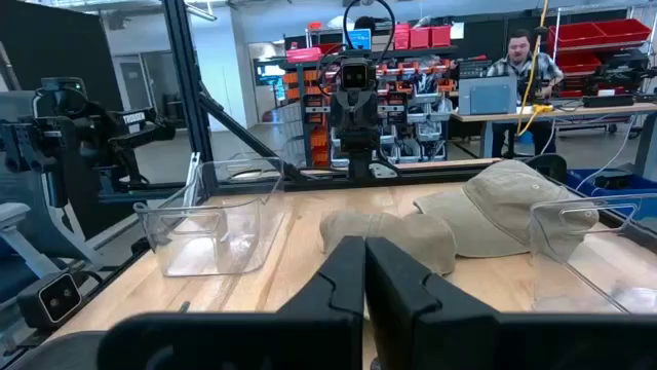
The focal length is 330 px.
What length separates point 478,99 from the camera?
226.3cm

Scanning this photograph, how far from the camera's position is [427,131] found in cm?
239.3

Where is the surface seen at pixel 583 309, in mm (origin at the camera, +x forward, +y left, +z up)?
(336, -259, -124)

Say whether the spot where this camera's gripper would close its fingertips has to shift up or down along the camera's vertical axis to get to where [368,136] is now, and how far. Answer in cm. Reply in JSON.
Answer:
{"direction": "up", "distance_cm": 13.2}

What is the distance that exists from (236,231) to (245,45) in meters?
5.123

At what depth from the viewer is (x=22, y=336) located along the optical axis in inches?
13.89

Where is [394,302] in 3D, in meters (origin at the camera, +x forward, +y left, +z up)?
(0.070, -0.013, -0.024)

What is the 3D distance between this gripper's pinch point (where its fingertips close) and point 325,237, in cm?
28.5

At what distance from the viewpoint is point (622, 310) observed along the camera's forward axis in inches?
12.90

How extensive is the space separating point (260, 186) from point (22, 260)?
913mm

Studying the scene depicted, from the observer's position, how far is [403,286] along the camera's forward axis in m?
0.069

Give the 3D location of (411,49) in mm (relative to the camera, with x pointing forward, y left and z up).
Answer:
(2355, -571, 986)

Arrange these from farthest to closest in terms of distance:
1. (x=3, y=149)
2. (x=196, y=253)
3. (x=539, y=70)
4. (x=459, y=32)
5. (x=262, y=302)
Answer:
(x=459, y=32) → (x=539, y=70) → (x=3, y=149) → (x=196, y=253) → (x=262, y=302)

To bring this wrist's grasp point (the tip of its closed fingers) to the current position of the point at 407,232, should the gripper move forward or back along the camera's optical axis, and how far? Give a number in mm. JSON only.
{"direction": "forward", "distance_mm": 268}

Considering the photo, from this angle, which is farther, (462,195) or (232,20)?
(232,20)

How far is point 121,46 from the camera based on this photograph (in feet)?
14.005

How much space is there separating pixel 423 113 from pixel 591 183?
1.468m

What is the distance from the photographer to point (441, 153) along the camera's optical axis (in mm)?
2435

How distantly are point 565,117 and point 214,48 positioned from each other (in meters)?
4.522

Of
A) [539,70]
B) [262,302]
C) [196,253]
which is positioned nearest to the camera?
[262,302]

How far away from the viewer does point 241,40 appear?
4896 millimetres

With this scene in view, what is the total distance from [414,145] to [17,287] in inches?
87.48

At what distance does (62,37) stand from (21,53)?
0.381m

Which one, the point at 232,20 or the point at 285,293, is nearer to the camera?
the point at 285,293

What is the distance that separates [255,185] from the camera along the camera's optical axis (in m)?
0.757

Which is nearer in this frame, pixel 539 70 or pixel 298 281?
pixel 298 281

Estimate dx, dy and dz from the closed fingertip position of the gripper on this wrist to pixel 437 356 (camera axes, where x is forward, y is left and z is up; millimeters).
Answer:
(-59, -6, -7)
